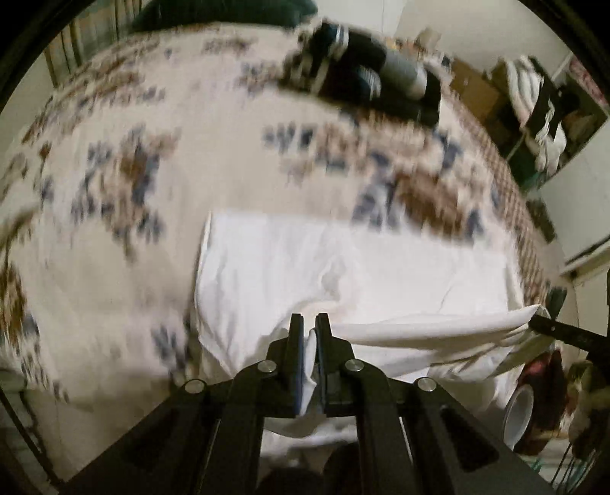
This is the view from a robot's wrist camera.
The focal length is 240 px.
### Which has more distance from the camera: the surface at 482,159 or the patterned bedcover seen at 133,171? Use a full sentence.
Between the patterned bedcover seen at 133,171 and the surface at 482,159, the more distant from the lens is the surface at 482,159.

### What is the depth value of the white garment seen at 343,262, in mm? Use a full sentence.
From where the picture was taken, the white garment seen at 343,262 is about 254 mm away.

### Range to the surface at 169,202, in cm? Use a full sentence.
The surface at 169,202 lies at roughly 23.1 cm from the camera.

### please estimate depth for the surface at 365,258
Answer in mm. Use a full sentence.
The surface at 365,258 appears at a camera distance of 253 mm.

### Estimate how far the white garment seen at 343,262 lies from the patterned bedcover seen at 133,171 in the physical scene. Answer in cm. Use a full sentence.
A straight line from the patterned bedcover seen at 133,171 to the white garment seen at 343,262 would be 30.1 cm long.

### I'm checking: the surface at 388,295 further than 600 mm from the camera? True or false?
false

